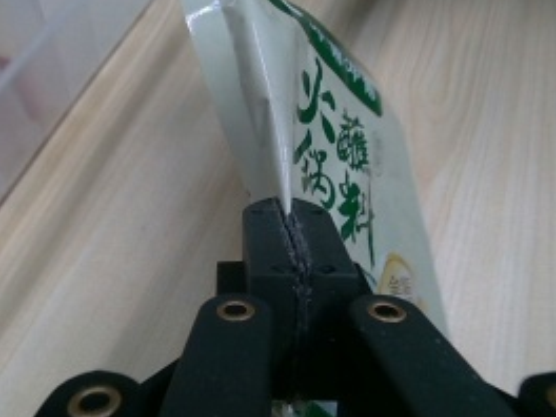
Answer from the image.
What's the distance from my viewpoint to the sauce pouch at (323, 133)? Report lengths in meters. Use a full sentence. The image puts the sauce pouch at (323, 133) at a depth of 0.139 metres.
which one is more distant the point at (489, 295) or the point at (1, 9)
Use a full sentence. Comparing how far the point at (489, 295) and the point at (1, 9) are from the camera, the farther is the point at (489, 295).
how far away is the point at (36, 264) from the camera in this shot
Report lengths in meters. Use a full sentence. The camera sees the point at (36, 264) at a depth of 0.162 metres.
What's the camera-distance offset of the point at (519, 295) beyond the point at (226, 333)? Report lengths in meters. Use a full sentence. Subtracting the depth of the point at (226, 333) from that of the point at (519, 295) gives 0.119 metres.
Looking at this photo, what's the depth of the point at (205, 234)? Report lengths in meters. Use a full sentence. The point at (205, 234) has a depth from the camera of 0.179 metres.
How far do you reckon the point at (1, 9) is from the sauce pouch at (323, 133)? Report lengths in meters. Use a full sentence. Measured point to point, the point at (1, 9) and the sauce pouch at (323, 133) are 0.119 metres apart.
